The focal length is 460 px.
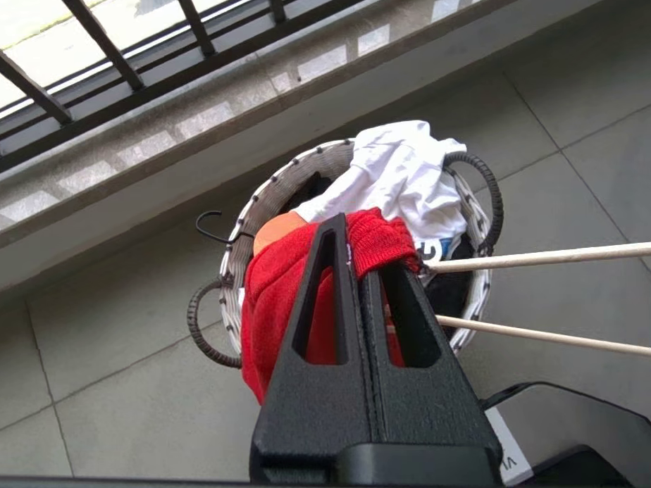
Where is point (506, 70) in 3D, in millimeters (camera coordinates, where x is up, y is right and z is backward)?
(400, 414, -1065)

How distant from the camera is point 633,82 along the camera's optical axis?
3.384 feet

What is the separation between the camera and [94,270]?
1.007 m

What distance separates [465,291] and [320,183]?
10.69 inches

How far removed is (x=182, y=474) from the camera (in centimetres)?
88.8

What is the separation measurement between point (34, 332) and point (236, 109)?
0.681 m

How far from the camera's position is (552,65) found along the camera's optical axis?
1060 millimetres

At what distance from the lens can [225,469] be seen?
88.1 centimetres

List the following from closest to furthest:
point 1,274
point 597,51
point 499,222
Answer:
point 499,222, point 1,274, point 597,51

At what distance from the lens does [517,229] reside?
37.77 inches

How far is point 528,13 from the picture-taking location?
3.017ft

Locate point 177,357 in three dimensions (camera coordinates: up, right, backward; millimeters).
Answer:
(-237, -310, -944)

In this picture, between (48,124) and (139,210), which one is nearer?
(48,124)

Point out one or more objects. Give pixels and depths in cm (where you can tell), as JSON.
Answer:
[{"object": "laundry basket", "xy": [253, 207], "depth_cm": 66.2}, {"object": "red garment", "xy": [276, 298]}, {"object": "cream wire hanger", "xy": [564, 254]}]

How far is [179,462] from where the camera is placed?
2.920 feet

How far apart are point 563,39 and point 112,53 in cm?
97.9

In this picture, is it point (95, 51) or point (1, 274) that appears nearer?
point (95, 51)

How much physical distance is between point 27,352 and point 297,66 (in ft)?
2.727
